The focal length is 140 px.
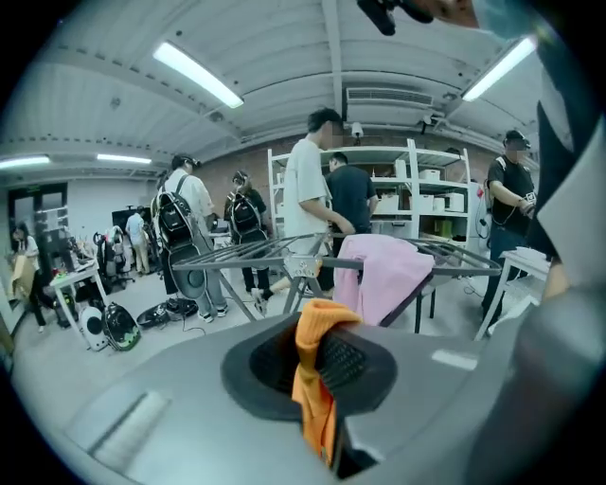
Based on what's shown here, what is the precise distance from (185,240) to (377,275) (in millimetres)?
1319

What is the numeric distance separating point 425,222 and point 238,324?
307.4cm

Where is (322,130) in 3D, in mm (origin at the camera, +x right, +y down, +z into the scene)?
(129, -713, 761)

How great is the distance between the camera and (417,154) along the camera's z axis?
148.7 centimetres

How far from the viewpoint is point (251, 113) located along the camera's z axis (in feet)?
6.26

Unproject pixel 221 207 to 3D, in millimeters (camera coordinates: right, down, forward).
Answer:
(-1850, -804, 2975)

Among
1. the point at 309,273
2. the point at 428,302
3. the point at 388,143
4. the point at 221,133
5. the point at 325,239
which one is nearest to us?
the point at 309,273

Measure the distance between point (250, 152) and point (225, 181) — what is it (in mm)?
836

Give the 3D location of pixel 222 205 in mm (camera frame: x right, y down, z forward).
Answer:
(-1788, -860, 2949)

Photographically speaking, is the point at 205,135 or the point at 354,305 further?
the point at 205,135

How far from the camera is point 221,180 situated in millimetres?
2845

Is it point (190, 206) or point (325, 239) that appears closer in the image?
point (325, 239)

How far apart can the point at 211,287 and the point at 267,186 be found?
2.08 metres

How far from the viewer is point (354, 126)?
5.104ft

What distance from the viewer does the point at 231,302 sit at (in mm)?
1591

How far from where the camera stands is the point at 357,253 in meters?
0.39

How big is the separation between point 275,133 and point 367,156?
173.2cm

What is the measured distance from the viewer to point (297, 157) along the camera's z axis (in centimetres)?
75.4

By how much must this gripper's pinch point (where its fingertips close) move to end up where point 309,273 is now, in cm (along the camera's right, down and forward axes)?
(0.9, 2.0, 22.8)

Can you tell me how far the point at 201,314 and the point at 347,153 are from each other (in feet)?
8.65

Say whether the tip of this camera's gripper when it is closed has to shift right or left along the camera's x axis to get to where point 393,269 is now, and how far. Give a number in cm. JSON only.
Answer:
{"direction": "right", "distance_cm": 19.5}

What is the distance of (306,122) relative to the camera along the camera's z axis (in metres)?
2.33

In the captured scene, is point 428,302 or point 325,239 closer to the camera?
point 325,239

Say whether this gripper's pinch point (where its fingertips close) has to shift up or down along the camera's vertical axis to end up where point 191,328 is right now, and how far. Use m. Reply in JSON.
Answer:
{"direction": "down", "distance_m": 0.806}

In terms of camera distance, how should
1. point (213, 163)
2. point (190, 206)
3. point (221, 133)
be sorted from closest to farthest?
point (190, 206) < point (221, 133) < point (213, 163)

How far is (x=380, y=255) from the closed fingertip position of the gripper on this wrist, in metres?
0.28

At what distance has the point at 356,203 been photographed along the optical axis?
1.05 metres
